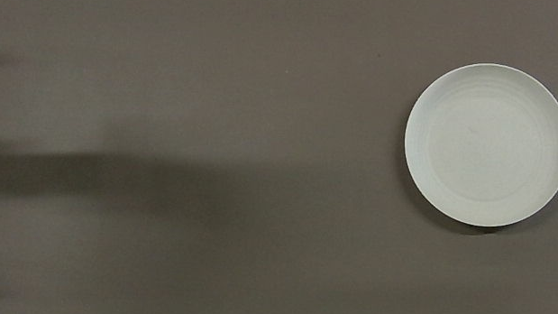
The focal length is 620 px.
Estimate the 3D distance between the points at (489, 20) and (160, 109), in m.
0.485
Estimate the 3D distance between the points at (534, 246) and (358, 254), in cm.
24.2
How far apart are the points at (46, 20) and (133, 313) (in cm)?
43.6
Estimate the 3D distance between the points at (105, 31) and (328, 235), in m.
0.433
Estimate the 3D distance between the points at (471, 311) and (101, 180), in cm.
53.9
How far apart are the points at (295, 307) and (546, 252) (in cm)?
35.2
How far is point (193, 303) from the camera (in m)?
0.843
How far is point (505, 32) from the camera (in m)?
0.886
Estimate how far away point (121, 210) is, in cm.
85.2
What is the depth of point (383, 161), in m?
0.864
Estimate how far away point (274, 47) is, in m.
0.882
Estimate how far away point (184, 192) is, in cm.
85.7
